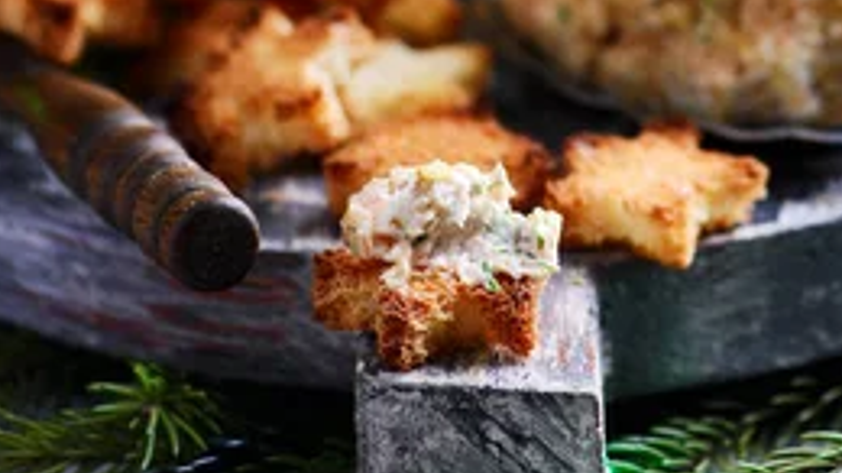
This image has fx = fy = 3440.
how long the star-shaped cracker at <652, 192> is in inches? I make the star-shaped cracker at <652, 192> about 1.8 in.
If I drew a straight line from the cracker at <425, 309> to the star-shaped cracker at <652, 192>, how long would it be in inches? Roughly 2.8 in in a straight line.
